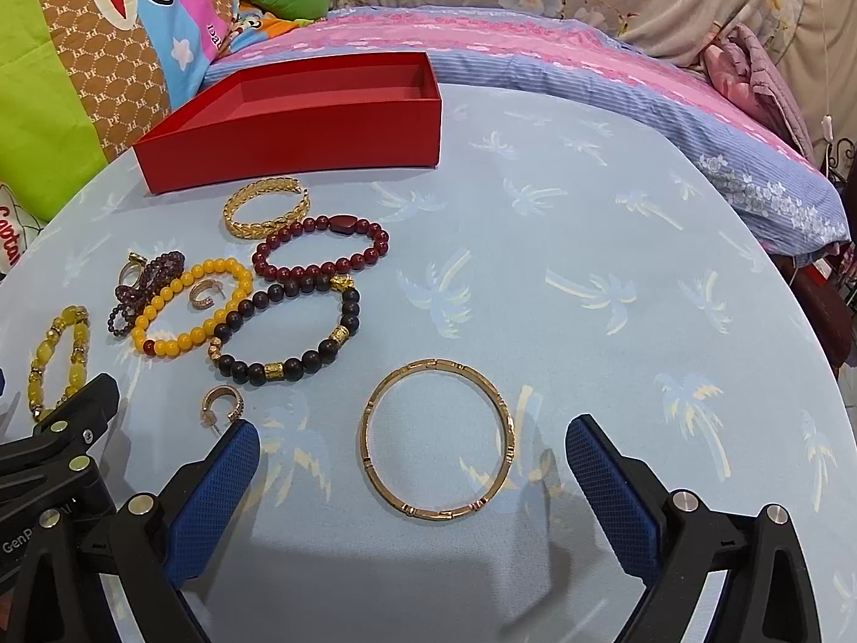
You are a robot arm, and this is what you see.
To be at the red box at pixel <354, 110>, must the gold cuff at pixel <443, 365> go farther from the camera or closer to it?
Answer: farther
width of the gold cuff at pixel <443, 365> less than 0.9 inches? Reply YES or NO.
Answer: NO
If the gold cuff at pixel <443, 365> were slid to the red box at pixel <354, 110>, which way would it move in the image, down or up?
Answer: up
